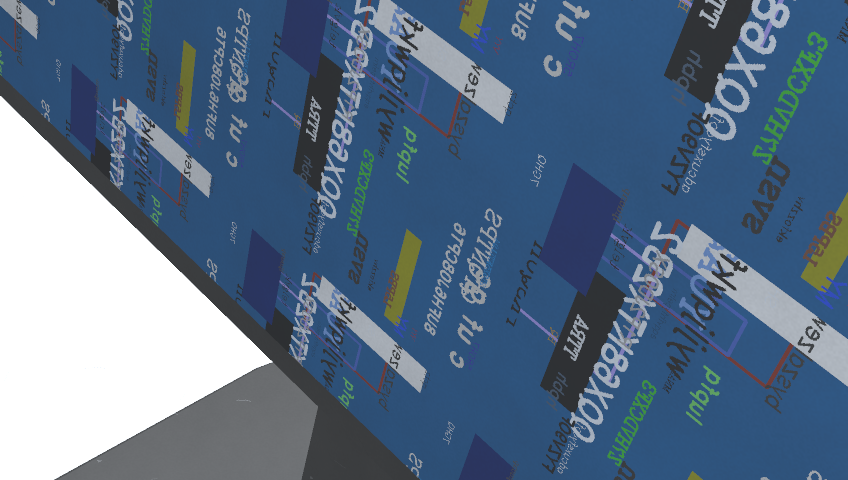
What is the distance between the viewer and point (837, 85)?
23.7 cm

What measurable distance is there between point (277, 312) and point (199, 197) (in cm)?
4.6

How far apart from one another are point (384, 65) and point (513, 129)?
1.71 inches

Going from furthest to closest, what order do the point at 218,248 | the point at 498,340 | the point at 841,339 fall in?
1. the point at 218,248
2. the point at 498,340
3. the point at 841,339

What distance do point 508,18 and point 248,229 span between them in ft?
0.464

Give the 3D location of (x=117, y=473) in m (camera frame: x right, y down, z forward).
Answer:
(-0.120, 0.092, 0.504)

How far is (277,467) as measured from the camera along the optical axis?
521mm

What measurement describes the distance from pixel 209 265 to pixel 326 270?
6.4 centimetres

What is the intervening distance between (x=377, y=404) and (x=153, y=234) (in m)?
0.113

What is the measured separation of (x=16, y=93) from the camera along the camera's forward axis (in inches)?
18.93

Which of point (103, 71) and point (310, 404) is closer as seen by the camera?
point (103, 71)

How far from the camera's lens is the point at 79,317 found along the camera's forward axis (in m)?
0.572

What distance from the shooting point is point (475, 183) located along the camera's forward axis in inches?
12.49

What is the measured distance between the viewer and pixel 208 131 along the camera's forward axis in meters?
0.395

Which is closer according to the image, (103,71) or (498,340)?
(498,340)

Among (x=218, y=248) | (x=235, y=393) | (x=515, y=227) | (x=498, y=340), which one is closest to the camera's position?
(x=515, y=227)

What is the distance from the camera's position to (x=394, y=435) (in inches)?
15.15

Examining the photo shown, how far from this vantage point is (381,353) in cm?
37.4

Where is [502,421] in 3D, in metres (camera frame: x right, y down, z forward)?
(0.021, 0.049, 0.345)

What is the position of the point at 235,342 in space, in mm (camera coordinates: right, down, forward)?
(-85, 46, 580)

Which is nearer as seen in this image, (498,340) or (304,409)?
(498,340)

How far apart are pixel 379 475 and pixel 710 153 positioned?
19.6cm

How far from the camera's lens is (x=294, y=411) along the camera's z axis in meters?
0.544
